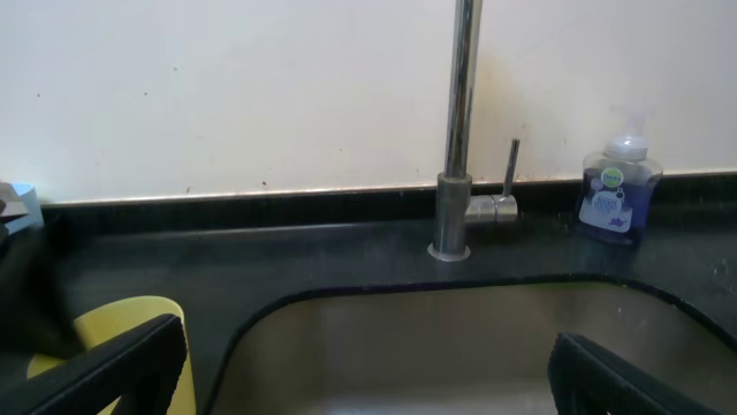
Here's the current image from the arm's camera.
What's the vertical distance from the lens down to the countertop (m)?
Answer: 0.25
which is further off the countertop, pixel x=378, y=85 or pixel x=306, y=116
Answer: pixel x=378, y=85
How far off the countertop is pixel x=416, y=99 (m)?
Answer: 0.16
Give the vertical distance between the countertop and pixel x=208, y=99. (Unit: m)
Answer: 0.17
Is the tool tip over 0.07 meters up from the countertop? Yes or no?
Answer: Yes.
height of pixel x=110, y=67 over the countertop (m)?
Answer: 0.20
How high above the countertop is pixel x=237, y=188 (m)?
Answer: 0.05
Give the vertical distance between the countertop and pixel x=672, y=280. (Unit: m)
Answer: 0.00
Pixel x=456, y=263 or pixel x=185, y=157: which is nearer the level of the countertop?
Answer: pixel x=456, y=263
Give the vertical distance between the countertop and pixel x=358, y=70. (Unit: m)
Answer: 0.19
